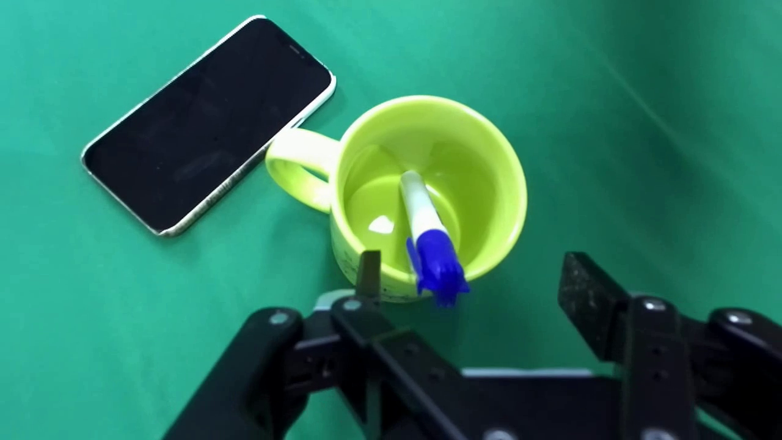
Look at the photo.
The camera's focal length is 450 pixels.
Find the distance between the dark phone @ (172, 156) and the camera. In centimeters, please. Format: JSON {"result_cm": 27}
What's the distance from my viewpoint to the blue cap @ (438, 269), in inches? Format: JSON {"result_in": 6}
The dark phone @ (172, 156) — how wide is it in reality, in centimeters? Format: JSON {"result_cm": 8}
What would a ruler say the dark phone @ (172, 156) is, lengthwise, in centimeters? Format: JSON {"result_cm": 15}
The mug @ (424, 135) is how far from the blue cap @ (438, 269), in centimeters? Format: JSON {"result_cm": 9}
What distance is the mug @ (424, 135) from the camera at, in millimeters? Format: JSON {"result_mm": 224}
